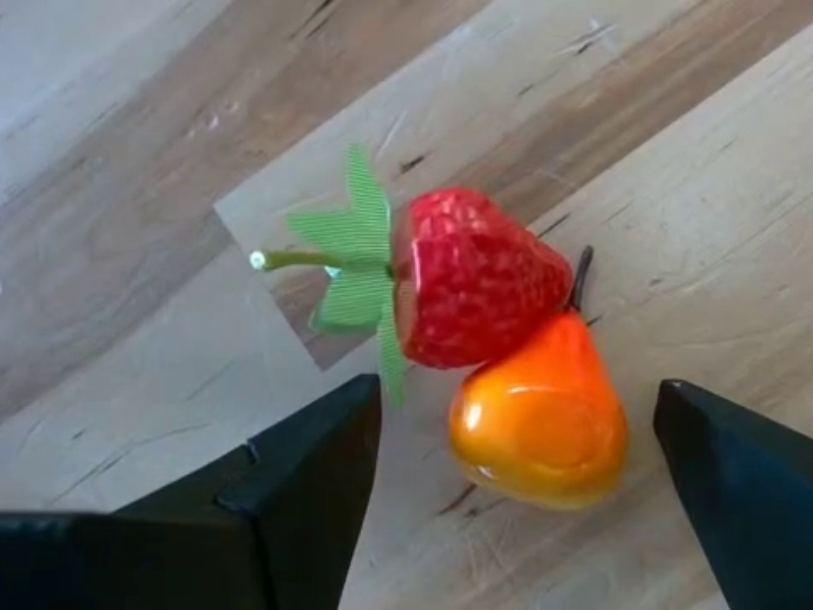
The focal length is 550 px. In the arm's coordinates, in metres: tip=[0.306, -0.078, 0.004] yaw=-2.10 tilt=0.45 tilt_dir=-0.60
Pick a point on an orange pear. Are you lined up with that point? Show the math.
Orange pear: pixel (541, 426)
Spot straight below the gripper: (518, 404)
Gap right in the image ≈ 0.001 m
Gap up in the image ≈ -0.001 m
Image right, in the arm's axes = (cos(yaw), sin(yaw)) = (cos(-2.10), sin(-2.10)) = (-0.505, -0.863)
Image up, in the arm's axes = (-sin(yaw), cos(yaw)) = (0.863, -0.505)
Move = gap right × image right + gap up × image up = 0.001 × (-0.505, -0.863) + (-0.001) × (0.863, -0.505) = (-0.001, 0.000) m
Target = tip + move = (0.306, -0.078) + (-0.001, 0.000) = (0.305, -0.078) m
Distance to move = √((-0.001)² + 0.000²) = 0.001 m
Lined up (within 0.02 m)? 0.001 < 0.02, so yes
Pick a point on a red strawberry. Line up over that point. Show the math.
Red strawberry: pixel (481, 280)
Spot straight below the gripper: (518, 404)
Gap right in the image ≈ -0.008 m
Gap up in the image ≈ 0.022 m
Image right, in the arm's axes = (cos(yaw), sin(yaw)) = (cos(-2.10), sin(-2.10)) = (-0.505, -0.863)
Image up, in the arm's axes = (-sin(yaw), cos(yaw)) = (0.863, -0.505)
Move = gap right × image right + gap up × image up = -0.008 × (-0.505, -0.863) + 0.022 × (0.863, -0.505) = (0.023, -0.004) m
Target = tip + move = (0.306, -0.078) + (0.023, -0.004) = (0.329, -0.082) m
Distance to move = √(0.023² + (-0.004)²) = 0.023 m
Lined up already (within 0.02 m)? 0.023 ≥ 0.02, so no
